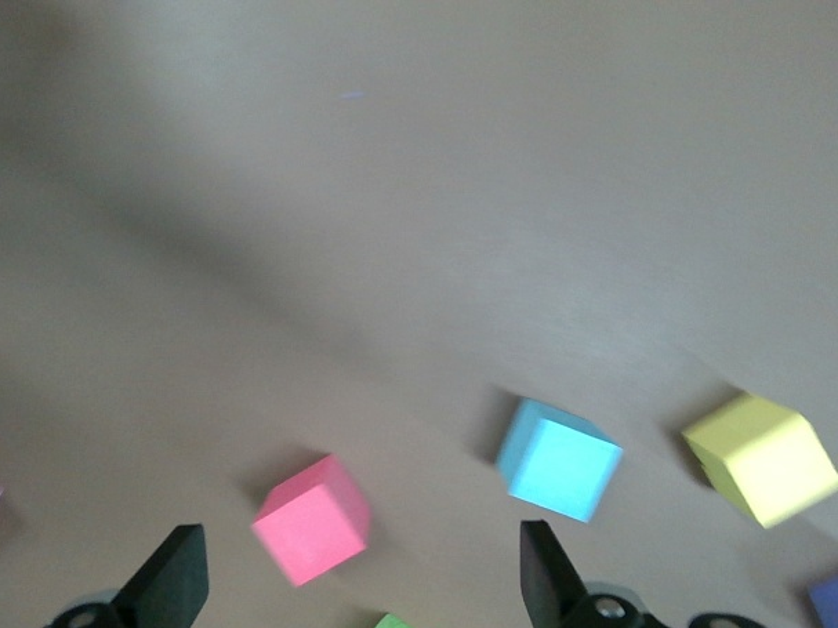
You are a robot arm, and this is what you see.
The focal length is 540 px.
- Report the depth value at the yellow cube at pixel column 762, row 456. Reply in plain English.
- The yellow cube at pixel column 762, row 456 is at a depth of 37.1 cm.
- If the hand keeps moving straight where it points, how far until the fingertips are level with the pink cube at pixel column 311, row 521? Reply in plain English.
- Along the gripper's pointing direction, the pink cube at pixel column 311, row 521 lies ahead of the fingertips by 20.7 cm.
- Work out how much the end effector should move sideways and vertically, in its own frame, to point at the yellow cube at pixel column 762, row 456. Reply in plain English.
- The in-plane displacement from the gripper axis to the yellow cube at pixel column 762, row 456 amounts to 26.7 cm to the right and 5.0 cm down.
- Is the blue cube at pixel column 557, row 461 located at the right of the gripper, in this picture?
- Yes
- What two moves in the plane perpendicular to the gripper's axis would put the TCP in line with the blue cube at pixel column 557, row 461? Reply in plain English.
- In the gripper's frame, pointing the fingers straight at the blue cube at pixel column 557, row 461 calls for a shift of 12.2 cm to the right and 5.3 cm down.
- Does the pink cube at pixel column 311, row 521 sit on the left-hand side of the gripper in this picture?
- Yes
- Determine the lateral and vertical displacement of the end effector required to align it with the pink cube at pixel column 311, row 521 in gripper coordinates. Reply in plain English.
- To center the pink cube at pixel column 311, row 521 on the tool axis, the gripper moves 5.0 cm to the left and 9.9 cm down.
